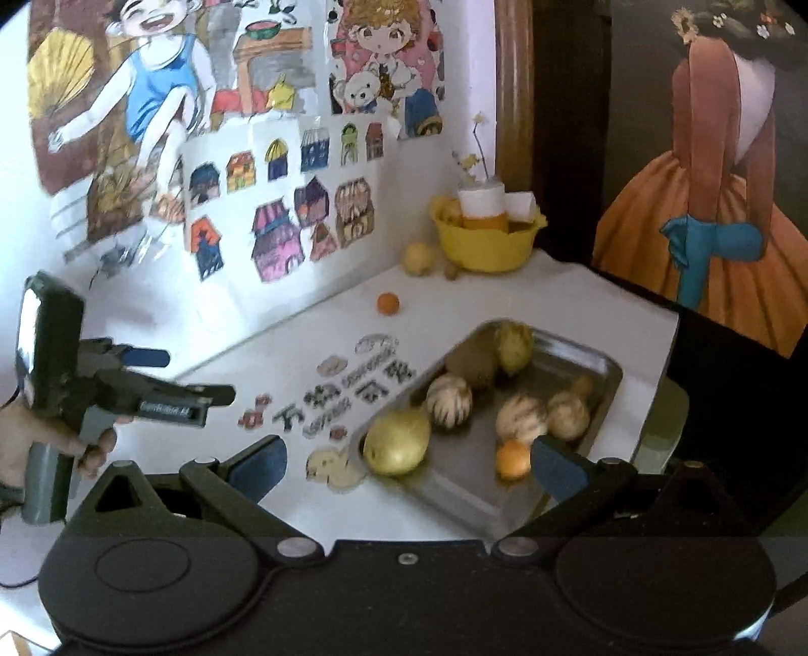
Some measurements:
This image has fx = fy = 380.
How wide is the yellow fruit at (397,440) where the fingers would close on it? [m] Leave out the unit.
=> 0.06
How far is the yellow fruit at (397,440) from where the picture was taken? [m] Leave out the unit.
=> 0.32
As seen in the photo, which lies farther from the camera: the yellow bowl at (486,251) or the metal tray at (455,479)?
=> yellow bowl
distance camera the small orange at (511,454)
[m] Leave out the unit.
=> 0.32
